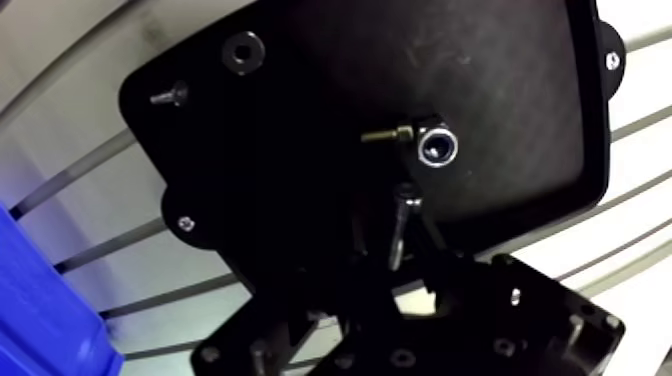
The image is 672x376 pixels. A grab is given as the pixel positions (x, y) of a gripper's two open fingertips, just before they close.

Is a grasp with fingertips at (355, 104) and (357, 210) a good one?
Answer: No

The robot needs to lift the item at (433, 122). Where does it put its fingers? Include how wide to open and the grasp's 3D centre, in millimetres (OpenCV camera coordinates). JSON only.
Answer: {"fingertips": [[414, 188], [422, 76]], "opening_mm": 53, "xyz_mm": [42, -24, 161]}

